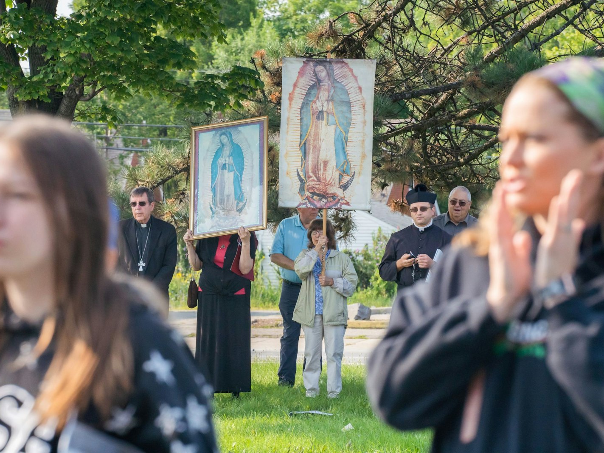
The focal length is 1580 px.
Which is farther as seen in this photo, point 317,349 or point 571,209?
point 317,349

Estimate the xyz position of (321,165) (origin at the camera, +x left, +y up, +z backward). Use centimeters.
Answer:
(-19, 57, -1478)

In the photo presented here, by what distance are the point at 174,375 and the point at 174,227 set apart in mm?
13086

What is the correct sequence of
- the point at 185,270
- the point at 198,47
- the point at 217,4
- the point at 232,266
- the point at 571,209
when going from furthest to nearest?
the point at 198,47, the point at 185,270, the point at 217,4, the point at 232,266, the point at 571,209

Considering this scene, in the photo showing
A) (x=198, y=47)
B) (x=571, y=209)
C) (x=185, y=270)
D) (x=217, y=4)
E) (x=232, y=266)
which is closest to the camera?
(x=571, y=209)

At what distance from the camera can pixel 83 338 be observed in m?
2.79

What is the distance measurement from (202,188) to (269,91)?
2.86 metres

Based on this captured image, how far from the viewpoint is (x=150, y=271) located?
49.7 feet

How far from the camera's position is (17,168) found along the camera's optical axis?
9.25 feet

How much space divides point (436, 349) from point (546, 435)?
25cm

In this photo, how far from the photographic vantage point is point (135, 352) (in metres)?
2.81

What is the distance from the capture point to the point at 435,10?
18824 millimetres

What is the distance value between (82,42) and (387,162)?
3700 millimetres

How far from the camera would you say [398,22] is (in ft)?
59.1

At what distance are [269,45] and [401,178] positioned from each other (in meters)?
2.12

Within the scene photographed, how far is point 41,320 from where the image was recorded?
2.93m

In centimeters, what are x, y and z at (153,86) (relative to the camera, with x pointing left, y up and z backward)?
(166, 156, -1760)

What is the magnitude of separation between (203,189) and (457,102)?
4.25 metres

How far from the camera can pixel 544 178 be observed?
2.89 meters

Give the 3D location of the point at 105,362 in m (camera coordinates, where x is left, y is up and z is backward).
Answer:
(0.34, -0.24, -2.76)

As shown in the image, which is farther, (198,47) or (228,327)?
(198,47)

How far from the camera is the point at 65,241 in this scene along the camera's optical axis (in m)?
2.84
